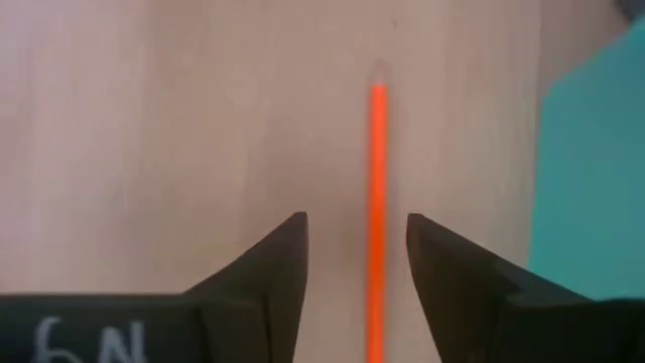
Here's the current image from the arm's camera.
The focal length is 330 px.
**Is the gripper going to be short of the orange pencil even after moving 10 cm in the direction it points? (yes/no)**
no

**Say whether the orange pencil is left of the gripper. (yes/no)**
no

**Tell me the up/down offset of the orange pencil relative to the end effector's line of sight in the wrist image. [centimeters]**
up 4.1

